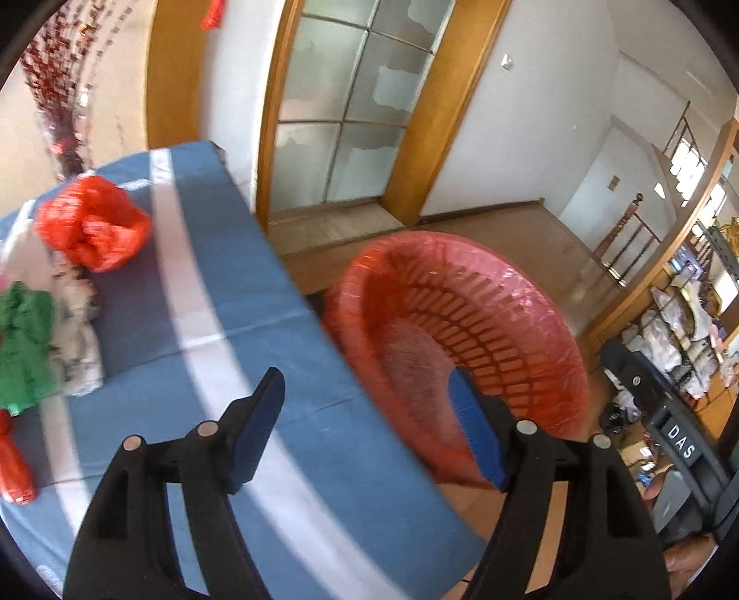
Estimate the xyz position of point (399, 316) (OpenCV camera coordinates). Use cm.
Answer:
(4.4, 2.0, 38.5)

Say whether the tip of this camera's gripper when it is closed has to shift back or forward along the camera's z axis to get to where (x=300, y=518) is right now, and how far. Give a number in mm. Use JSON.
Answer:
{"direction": "back", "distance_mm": 21}

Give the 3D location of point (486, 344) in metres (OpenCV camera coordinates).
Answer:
(0.175, 0.063, 0.390)

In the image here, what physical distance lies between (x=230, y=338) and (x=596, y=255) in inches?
166.29

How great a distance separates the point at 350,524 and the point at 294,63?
1.298m

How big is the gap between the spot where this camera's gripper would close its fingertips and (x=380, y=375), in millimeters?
58

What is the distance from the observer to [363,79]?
3.389ft

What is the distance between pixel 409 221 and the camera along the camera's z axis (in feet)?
5.485

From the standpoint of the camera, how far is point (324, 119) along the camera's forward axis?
3.651ft

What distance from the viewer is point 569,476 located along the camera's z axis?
56mm

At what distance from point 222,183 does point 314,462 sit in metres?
0.298

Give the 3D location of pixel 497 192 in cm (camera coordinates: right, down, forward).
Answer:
(110.6, -92.9, 210.9)

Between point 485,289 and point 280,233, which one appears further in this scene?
point 280,233

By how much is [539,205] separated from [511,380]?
3.768 meters

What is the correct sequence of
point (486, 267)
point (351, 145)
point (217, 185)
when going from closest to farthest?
point (217, 185)
point (486, 267)
point (351, 145)

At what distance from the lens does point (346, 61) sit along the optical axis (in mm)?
908

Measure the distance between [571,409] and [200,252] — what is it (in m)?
0.372

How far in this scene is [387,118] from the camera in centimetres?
130.3

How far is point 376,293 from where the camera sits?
0.272 m

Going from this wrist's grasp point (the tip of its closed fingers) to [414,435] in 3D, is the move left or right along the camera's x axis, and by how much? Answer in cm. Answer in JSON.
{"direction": "right", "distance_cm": 3.0}

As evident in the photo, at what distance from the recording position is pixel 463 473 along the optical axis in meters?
0.155

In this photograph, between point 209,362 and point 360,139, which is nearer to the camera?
point 209,362

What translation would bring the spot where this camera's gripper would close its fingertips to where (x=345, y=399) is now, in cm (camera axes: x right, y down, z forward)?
(-1.3, 2.3, 3.1)

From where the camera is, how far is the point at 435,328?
0.426 m

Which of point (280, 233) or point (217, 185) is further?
point (280, 233)

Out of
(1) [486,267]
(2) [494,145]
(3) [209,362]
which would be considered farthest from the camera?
(2) [494,145]

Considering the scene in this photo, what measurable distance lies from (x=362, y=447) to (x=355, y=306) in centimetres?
10.9
